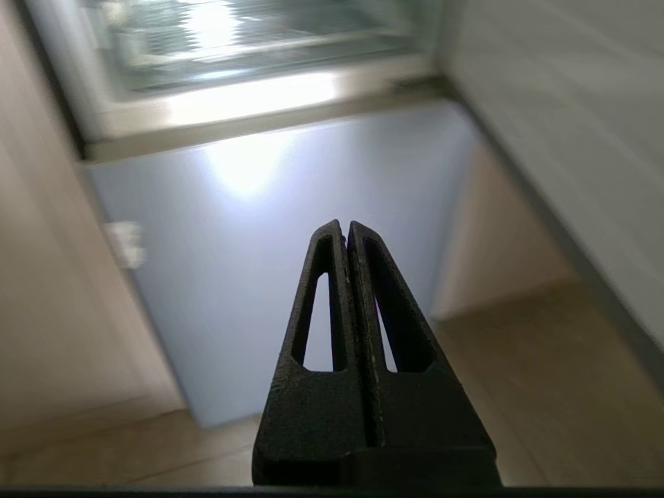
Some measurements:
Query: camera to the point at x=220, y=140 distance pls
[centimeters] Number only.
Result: 63.2
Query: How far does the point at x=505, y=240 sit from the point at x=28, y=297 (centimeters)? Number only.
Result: 102.2
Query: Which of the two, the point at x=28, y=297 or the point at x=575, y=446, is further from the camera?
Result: point at x=575, y=446
